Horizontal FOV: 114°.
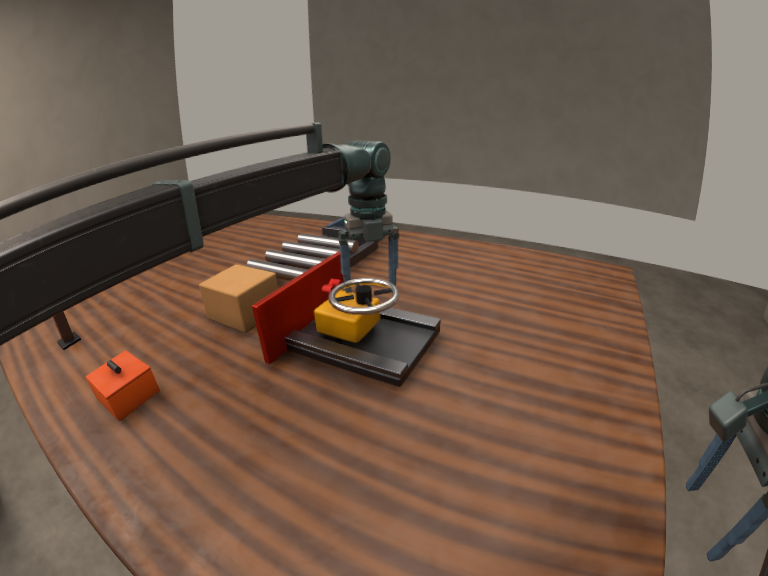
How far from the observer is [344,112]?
6.529m

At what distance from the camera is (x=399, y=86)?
586.2 cm

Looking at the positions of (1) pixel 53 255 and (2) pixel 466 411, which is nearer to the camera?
(1) pixel 53 255

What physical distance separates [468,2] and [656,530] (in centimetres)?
648.9

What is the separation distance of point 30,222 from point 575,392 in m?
4.649

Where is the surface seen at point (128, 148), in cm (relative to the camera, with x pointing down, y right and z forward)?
(-166.0, -304.0, 369.9)

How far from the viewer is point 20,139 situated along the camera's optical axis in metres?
2.463

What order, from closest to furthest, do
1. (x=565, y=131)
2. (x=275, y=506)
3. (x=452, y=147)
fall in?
1. (x=275, y=506)
2. (x=565, y=131)
3. (x=452, y=147)

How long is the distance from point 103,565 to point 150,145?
454.6 centimetres

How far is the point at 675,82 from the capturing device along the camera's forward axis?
12.547ft

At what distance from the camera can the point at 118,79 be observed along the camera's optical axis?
129.52 inches

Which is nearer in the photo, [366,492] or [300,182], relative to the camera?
[366,492]

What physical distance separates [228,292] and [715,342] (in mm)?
2832

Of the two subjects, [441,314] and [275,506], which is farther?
[441,314]

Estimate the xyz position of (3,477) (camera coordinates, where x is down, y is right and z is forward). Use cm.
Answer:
(94.9, -190.5, 108.7)

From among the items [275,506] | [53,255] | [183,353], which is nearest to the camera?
[53,255]

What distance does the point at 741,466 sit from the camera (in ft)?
3.553

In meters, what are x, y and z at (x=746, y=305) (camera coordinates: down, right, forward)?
(0.150, 3.109, 2.282)

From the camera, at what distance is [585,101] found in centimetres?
463.7

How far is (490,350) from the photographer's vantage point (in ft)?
2.253

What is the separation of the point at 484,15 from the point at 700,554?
6.422 meters

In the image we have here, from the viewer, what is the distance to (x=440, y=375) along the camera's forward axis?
0.632 m

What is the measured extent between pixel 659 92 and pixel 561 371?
226.36 inches
